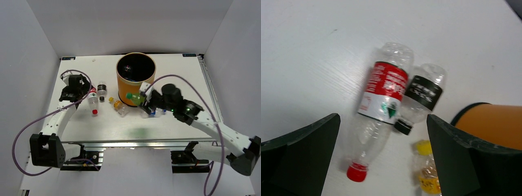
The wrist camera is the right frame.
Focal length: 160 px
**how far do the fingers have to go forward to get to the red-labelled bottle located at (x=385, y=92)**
80 mm.

